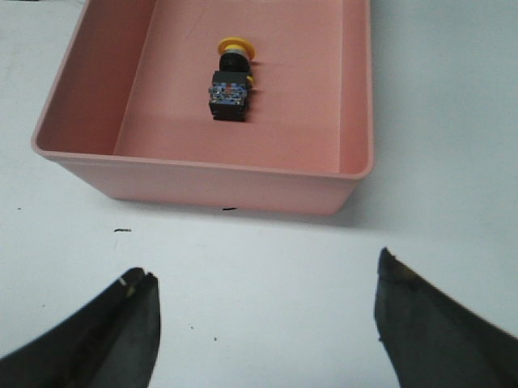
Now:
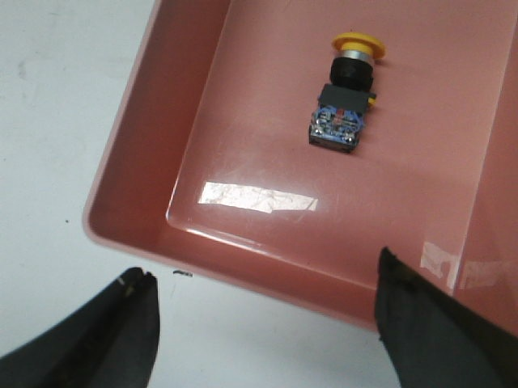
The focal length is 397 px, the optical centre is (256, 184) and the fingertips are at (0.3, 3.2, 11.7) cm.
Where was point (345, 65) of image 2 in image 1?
[227, 58]
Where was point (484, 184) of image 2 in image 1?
[343, 126]
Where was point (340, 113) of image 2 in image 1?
[228, 86]
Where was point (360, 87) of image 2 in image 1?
[240, 70]
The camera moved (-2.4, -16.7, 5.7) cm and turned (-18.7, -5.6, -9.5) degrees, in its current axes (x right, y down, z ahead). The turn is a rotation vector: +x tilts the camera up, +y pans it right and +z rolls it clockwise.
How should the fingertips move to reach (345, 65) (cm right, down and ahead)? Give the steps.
Match in image 1: (227, 58)
Lens distortion: small
Corrected for the turn = (227, 58) rotated by (18.7, 5.6, 9.5) degrees = (302, -108)
Parallax in y = -108 - 65 = -173 px
Pixels from centre = -108 - 184 = -292 px
Depth = (focal length * move down - pixels from centre * move ahead) / parallax = (397 * (-16.7) - (-292) * 5.7) / (-173) = (-6629.9 - (-1664.4)) / (-173) = -4965.5 / (-173) = 28.7 cm
Right of the camera = (x - centre x) * depth / focal length = (345 - 256) * 28.7 / 397 = 6.4 cm
Down from the camera = (y - centre y) * depth / focal length = (65 - 184) * 28.7 / 397 = -8.6 cm
From the fingertips = (right, down, depth) - fingertips = (6.4, -8.6, 28.7) - (0.3, 3.2, 11.7) = (6.1, -11.8, 17.0) cm
Between the fingers? no
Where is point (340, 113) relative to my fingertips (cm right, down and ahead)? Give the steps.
Match in image 1: (228, 86)
Lens distortion: small
Corrected for the turn = (228, 86) rotated by (18.7, 5.6, 9.5) degrees = (297, -70)
Parallax in y = -70 - 113 = -183 px
Pixels from centre = -70 - 184 = -254 px
Depth = (focal length * move down - pixels from centre * move ahead) / parallax = (397 * (-16.7) - (-254) * 5.7) / (-183) = (-6629.9 - (-1447.8)) / (-183) = -5182.1 / (-183) = 28.3 cm
Right of the camera = (x - centre x) * depth / focal length = (340 - 256) * 28.3 / 397 = 6.0 cm
Down from the camera = (y - centre y) * depth / focal length = (113 - 184) * 28.3 / 397 = -5.1 cm
From the fingertips = (right, down, depth) - fingertips = (6.0, -5.1, 28.3) - (0.3, 3.2, 11.7) = (5.7, -8.3, 16.6) cm
Between the fingers? no
